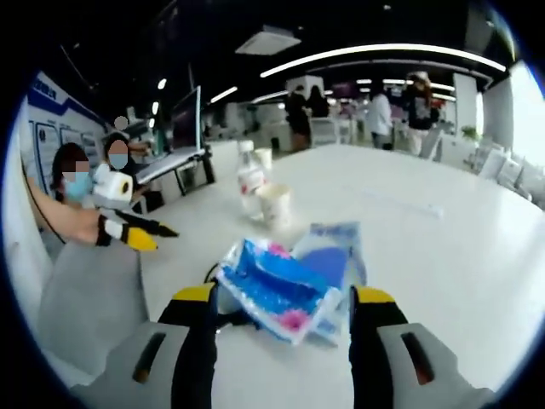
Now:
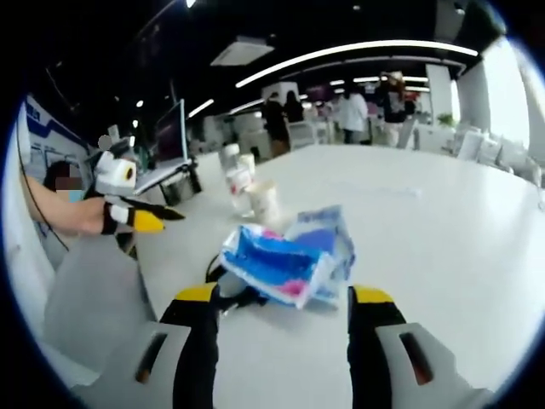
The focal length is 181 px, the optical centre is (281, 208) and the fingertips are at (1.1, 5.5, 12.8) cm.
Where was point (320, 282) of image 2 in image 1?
[323, 315]
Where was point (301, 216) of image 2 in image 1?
[314, 228]
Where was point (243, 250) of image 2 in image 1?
[245, 266]
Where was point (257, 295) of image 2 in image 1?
[253, 320]
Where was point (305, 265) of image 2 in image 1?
[309, 295]
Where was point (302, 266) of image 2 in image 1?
[306, 295]
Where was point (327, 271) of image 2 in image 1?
[333, 304]
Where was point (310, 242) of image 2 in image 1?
[320, 264]
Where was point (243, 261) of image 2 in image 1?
[243, 279]
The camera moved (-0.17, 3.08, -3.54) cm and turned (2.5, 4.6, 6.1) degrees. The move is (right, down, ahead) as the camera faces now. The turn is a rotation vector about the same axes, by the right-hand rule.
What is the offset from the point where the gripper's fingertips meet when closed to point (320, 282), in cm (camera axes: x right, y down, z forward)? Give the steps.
In image 1: (323, 315)
Lens distortion: too large to triangulate
Depth by eye ≈ 20.0 cm
Right of the camera ≈ 4.7 cm
Down from the camera ≈ 9.0 cm
From the fingertips = (right, down, depth) - fingertips = (4.7, 9.0, 20.0) - (1.1, 5.5, 12.8) = (3.6, 3.5, 7.2) cm
Between the fingers? no
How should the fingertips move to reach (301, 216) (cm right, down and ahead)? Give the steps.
In image 1: (314, 228)
Lens distortion: small
Without the rotation = (314, 228) rotated by (-2.5, -4.6, -6.1) degrees = (302, 233)
Shift in y = 233 - 216 = 17 px
Pixels from centre = 233 - 208 = 25 px
Depth = (focal length * move down - pixels from centre * move ahead) / shift = (181 * 3.08 - 25 * (-3.54)) / 17 = (557.48 - (-88.5)) / 17 = 645.98 / 17 = 38.0 cm
Right of the camera ≈ 4.1 cm
Down from the camera ≈ 1.9 cm
From the fingertips = (right, down, depth) - fingertips = (4.1, 1.9, 38.0) - (1.1, 5.5, 12.8) = (3.0, -3.6, 25.2) cm
Between the fingers? no
